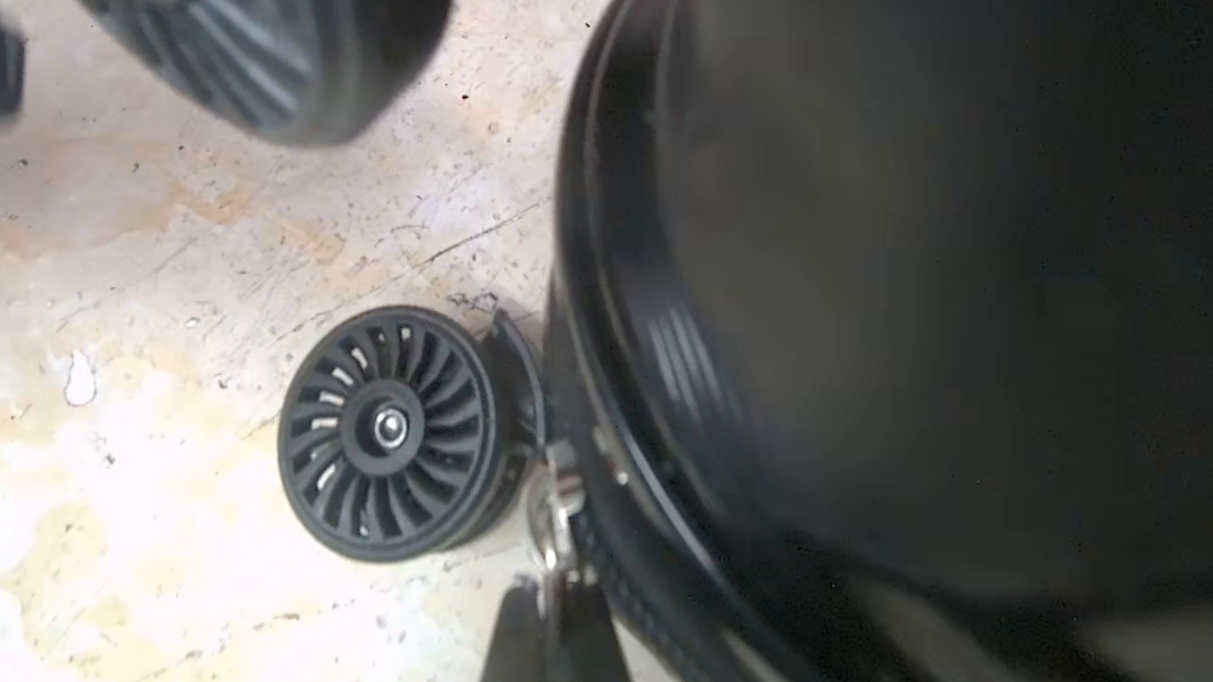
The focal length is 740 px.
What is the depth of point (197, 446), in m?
0.209
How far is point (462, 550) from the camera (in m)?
0.195
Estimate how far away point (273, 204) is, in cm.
25.0
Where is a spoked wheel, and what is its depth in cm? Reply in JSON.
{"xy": [395, 470], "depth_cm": 16.1}
